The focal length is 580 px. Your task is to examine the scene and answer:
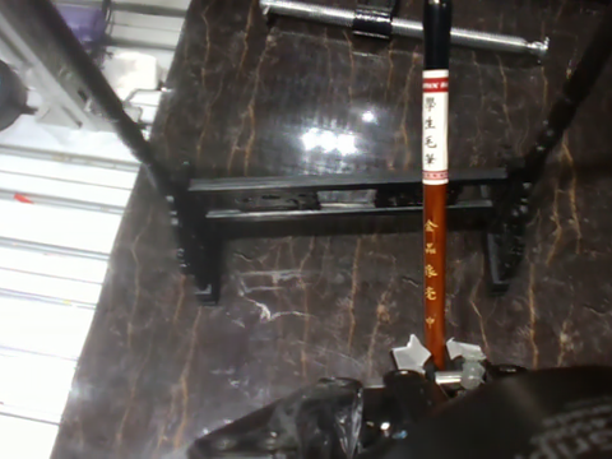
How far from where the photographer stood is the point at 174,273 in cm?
50.3

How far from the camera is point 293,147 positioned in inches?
21.30

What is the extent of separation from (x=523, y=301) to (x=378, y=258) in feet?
0.41

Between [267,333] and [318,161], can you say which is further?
[318,161]

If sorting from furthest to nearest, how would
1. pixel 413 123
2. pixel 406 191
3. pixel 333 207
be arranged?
pixel 413 123 > pixel 333 207 > pixel 406 191

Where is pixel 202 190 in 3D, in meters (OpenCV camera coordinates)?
(-0.070, -0.026, 0.395)

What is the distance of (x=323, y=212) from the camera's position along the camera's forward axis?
1.425ft

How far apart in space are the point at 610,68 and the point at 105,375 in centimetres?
53.5

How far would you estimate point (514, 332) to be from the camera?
1.512 feet

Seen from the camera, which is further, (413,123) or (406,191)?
(413,123)

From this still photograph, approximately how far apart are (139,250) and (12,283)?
112 mm

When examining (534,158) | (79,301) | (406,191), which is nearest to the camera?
(534,158)

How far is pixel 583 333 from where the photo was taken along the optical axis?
0.46m

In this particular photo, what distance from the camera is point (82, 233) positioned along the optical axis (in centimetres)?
52.6

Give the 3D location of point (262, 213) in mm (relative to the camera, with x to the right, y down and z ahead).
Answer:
(-33, -12, 436)

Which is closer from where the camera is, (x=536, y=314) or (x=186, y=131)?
(x=536, y=314)

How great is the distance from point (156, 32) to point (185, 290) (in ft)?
0.91

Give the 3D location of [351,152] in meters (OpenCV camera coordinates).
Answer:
(0.042, -0.072, 0.535)

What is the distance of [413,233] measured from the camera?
0.50 meters

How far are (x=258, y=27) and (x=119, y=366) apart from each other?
0.35m

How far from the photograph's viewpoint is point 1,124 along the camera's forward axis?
56.8cm

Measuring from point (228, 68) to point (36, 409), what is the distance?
13.78 inches

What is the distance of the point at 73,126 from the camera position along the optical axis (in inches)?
22.28
